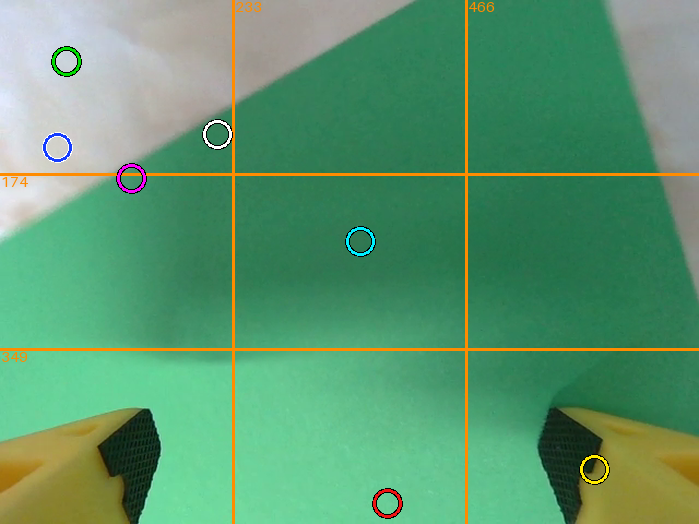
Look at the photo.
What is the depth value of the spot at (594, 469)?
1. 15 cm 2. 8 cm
2
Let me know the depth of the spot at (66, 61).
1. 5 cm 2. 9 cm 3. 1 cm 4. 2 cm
2
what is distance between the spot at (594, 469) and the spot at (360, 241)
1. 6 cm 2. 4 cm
1
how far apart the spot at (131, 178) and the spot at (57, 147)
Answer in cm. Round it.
2 cm.
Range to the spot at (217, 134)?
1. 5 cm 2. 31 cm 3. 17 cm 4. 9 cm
4
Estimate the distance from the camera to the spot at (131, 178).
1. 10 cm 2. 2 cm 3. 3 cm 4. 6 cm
1
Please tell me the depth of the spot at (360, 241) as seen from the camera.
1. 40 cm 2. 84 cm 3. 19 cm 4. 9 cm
4
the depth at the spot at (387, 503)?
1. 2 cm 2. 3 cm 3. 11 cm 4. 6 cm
3
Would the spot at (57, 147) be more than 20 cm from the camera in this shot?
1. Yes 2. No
2
